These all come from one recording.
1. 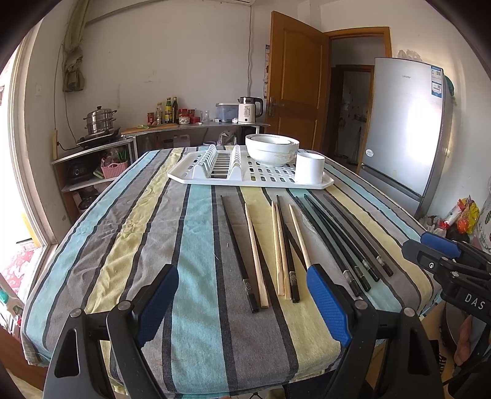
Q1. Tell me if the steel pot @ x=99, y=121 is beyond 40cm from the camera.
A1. yep

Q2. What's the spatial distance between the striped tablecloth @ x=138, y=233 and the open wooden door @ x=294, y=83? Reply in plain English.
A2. Just about 187.8cm.

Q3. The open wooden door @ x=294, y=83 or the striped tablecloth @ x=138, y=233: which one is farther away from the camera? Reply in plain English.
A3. I think the open wooden door.

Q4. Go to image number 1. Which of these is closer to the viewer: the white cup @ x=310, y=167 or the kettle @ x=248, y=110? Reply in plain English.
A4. Pretty sure it's the white cup.

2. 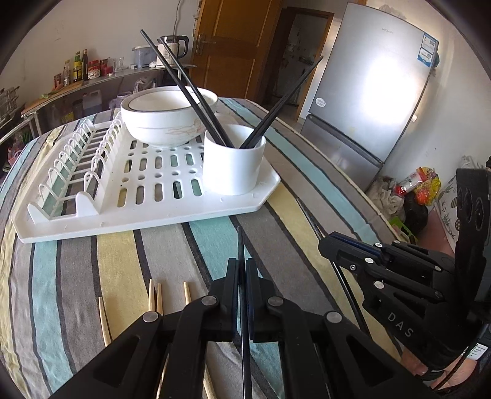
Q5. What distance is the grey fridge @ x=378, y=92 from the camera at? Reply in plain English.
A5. I'd say 54.4cm.

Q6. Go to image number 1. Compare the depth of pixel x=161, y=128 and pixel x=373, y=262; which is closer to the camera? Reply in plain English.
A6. Pretty sure it's pixel x=373, y=262.

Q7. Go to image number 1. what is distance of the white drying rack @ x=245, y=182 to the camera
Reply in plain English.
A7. I'd estimate 38.8cm.

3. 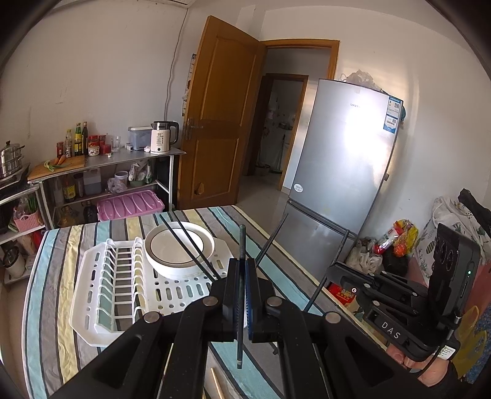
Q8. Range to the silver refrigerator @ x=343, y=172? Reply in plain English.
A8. About 86.1cm.

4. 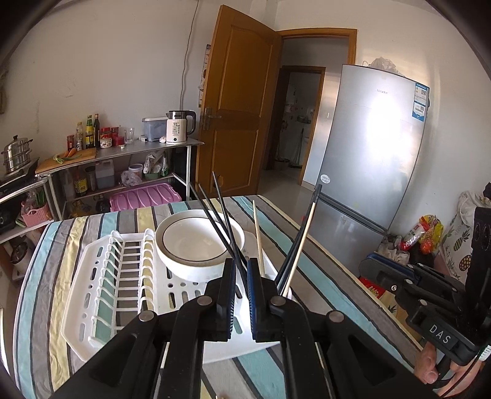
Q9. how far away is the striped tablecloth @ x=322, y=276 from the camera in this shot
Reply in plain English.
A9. Around 37.2cm.

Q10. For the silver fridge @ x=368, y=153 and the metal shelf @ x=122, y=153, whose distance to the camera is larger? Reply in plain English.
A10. I'd go with the metal shelf.

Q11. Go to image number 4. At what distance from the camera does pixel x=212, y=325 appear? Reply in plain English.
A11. 6.8cm from the camera.

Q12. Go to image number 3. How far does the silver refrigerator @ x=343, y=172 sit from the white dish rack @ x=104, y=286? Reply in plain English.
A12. That's roughly 105.6cm.

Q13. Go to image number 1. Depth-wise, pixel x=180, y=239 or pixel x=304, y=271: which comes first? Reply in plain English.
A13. Pretty sure it's pixel x=304, y=271.

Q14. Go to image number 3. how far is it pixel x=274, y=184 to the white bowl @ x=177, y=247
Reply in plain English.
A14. Approximately 314.9cm.

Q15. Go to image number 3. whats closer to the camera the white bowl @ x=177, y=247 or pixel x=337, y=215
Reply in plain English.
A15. Going with the white bowl @ x=177, y=247.

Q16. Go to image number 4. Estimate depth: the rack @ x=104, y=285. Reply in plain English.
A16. It's 25.0cm away.

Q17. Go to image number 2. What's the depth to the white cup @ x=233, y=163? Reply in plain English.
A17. Depth: 18.2cm.

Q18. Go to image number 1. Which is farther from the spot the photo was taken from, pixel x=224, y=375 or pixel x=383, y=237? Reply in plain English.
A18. It's pixel x=383, y=237.

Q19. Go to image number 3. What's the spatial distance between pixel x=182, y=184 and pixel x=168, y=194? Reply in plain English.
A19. They're about 16.0cm apart.

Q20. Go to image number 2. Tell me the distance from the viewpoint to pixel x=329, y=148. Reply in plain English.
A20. I'd say 87.8cm.

